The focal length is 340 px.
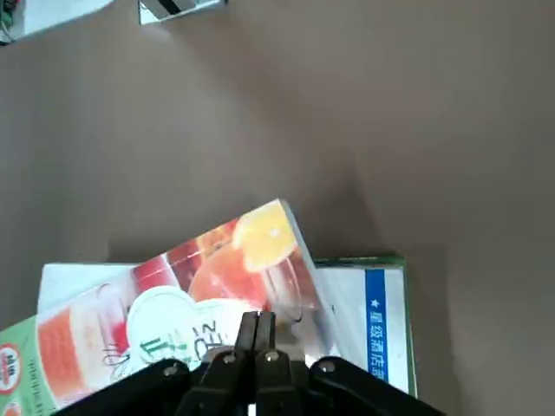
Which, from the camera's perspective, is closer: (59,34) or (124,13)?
(124,13)

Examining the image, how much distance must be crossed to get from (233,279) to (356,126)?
0.425 ft

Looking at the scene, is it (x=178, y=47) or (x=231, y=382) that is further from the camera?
(x=178, y=47)

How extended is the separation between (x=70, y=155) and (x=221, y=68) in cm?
16.0

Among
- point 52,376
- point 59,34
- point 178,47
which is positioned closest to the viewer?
point 52,376

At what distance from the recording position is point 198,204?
25.2 cm

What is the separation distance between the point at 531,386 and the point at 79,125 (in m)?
0.377

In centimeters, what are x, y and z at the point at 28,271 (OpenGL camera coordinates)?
(-22.3, -5.5, -29.7)

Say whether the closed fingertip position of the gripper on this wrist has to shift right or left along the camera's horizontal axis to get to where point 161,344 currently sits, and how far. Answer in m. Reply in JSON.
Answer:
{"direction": "left", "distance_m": 0.053}

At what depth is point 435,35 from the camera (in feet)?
0.708

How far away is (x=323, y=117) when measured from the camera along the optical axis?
0.759 ft

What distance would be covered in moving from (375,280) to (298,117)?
129mm

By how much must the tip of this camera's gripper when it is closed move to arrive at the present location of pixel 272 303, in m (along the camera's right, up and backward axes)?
(0.006, 0.009, -0.005)

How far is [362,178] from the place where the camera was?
217 mm

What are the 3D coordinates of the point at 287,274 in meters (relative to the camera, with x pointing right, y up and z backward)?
(0.004, -0.031, -0.161)

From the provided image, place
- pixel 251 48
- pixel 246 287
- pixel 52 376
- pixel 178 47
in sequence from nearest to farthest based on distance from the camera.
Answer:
pixel 246 287, pixel 52 376, pixel 251 48, pixel 178 47

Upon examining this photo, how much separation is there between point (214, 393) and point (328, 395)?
0.034m

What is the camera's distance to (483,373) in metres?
0.183

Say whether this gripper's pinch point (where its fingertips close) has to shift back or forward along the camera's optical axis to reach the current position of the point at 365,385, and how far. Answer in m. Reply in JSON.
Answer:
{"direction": "back", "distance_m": 0.062}

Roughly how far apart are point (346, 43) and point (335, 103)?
4.4cm

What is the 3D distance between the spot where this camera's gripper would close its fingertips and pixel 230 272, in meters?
0.031

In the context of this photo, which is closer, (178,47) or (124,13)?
(178,47)

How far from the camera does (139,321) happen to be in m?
0.184

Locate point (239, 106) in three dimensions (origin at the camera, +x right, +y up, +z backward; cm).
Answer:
(-2.9, 7.8, -25.3)

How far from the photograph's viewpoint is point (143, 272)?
188 mm

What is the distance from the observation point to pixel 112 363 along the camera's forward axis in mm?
186

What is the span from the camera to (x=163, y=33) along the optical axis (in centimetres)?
28.6
